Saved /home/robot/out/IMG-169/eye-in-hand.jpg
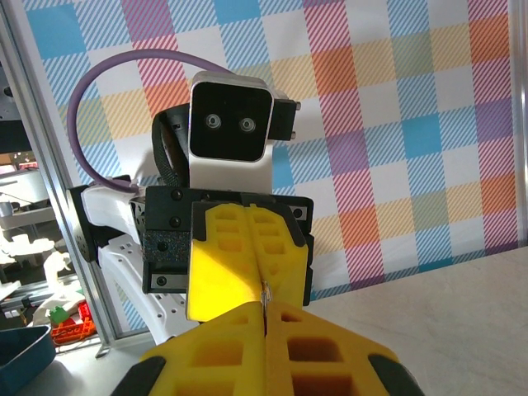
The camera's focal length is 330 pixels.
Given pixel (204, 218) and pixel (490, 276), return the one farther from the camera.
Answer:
Pixel (490, 276)
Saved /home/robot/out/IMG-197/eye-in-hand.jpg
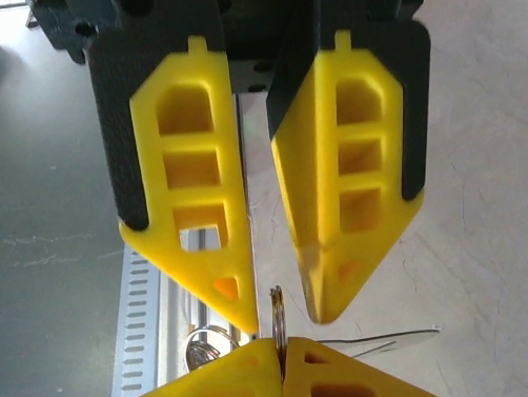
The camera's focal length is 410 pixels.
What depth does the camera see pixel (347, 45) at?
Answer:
8.8 centimeters
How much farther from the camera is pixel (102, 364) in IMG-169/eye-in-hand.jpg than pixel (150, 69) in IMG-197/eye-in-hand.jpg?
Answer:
55.8 centimeters
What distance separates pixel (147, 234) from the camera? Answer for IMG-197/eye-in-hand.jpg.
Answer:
8.6 centimeters
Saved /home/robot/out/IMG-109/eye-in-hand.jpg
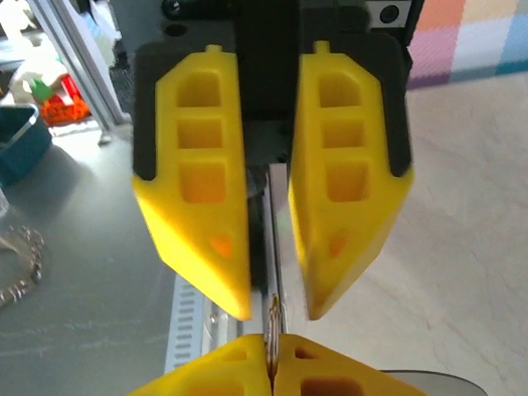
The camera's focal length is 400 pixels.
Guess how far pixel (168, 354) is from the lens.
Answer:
43.6 centimeters
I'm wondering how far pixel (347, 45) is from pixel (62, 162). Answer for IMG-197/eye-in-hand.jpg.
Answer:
49.0 centimeters
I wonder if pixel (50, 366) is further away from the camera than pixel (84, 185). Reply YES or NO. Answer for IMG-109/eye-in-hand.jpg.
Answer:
NO
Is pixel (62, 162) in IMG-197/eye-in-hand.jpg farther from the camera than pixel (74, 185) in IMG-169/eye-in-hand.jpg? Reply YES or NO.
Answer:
NO
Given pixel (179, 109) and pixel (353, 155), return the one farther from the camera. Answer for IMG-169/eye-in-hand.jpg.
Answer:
Pixel (353, 155)
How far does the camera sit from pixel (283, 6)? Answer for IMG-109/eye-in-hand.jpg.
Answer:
11.3 centimeters
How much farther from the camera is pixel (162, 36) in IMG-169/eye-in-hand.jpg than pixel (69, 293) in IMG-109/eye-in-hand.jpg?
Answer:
11.8 centimeters
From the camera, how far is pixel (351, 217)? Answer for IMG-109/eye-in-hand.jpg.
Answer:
8.8 centimeters
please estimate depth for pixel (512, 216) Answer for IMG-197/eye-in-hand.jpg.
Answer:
41.7 centimeters
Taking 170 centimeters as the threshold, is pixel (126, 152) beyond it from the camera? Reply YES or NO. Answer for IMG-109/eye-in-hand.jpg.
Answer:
NO
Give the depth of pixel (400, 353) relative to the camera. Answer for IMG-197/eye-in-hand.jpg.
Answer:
36.4 centimeters
